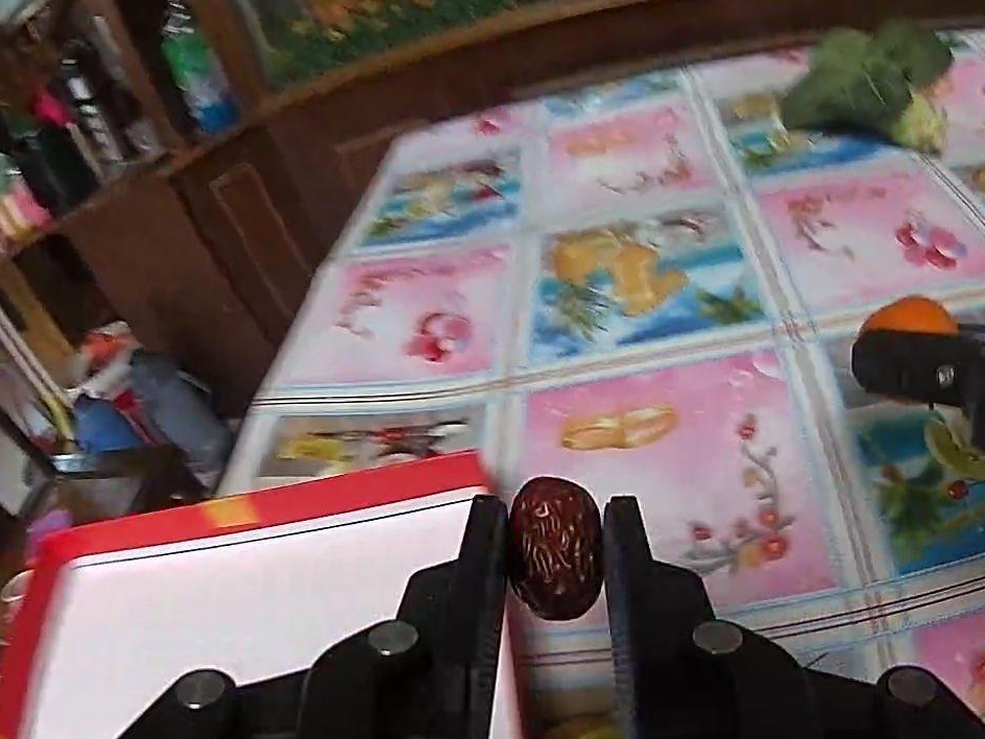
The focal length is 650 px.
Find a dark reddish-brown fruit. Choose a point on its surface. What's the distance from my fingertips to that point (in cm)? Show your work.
Where the fingertips would meet: at (554, 516), depth ≈ 13.1 cm
Dark reddish-brown fruit: at (552, 516), depth ≈ 11.6 cm
Forward = object depth − fingertip depth = 11.6 − 13.1 = -1.5 cm
Right of the fingertips ≈ 0.0 cm
Down from the fingertips ≈ -0.4 cm
Straight-line distance = √(forward² + right² + down²) = √((-1.5)² + 0.0² + (-0.4)²) = 1.6 cm
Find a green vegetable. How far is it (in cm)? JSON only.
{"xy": [865, 82], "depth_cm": 39.4}
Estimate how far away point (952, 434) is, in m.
0.233
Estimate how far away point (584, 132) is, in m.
0.528
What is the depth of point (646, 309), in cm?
34.7
